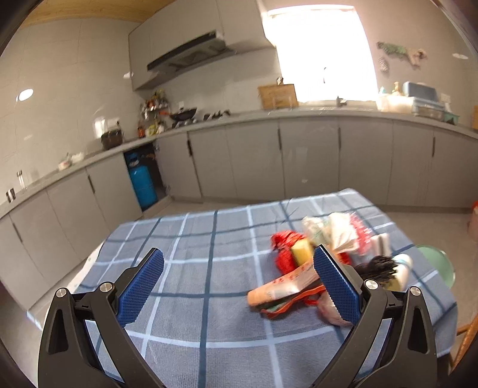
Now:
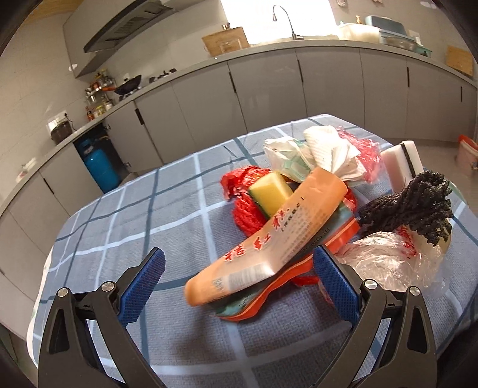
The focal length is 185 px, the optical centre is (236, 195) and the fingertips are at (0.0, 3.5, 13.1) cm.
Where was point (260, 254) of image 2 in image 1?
[292, 282]
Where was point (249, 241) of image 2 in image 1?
[286, 276]
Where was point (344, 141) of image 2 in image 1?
[351, 227]
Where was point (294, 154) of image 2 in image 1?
[319, 230]
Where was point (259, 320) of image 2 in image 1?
[283, 319]
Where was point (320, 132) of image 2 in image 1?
[339, 217]
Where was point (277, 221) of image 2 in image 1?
[303, 267]
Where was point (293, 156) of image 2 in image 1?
[318, 231]
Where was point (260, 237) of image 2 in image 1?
[293, 275]
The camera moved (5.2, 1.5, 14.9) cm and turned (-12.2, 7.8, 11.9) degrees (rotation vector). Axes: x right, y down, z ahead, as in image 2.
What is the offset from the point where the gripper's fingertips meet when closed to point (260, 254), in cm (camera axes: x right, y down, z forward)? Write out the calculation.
Match in image 1: (292, 282)
Lens distortion: too large to triangulate
Depth by eye: about 13.8 cm
Right of the camera = (x - centre x) * depth / focal length = (260 - 236) * 13.8 / 185 = 1.8 cm
Down from the camera = (y - centre y) * depth / focal length = (254 - 195) * 13.8 / 185 = 4.4 cm
From the fingertips = (right, down, depth) - fingertips = (1.8, 4.4, 13.8) - (0.0, 3.5, 13.1) = (1.8, 0.9, 0.7) cm
Between the fingers? maybe
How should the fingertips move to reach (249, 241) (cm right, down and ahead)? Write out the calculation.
Match in image 1: (286, 276)
Lens distortion: too large to triangulate
Depth by eye: about 15.9 cm
Right of the camera = (x - centre x) * depth / focal length = (249 - 236) * 15.9 / 185 = 1.1 cm
Down from the camera = (y - centre y) * depth / focal length = (241 - 195) * 15.9 / 185 = 4.0 cm
From the fingertips = (right, down, depth) - fingertips = (1.1, 4.0, 15.9) - (0.0, 3.5, 13.1) = (1.1, 0.5, 2.8) cm
Between the fingers? no
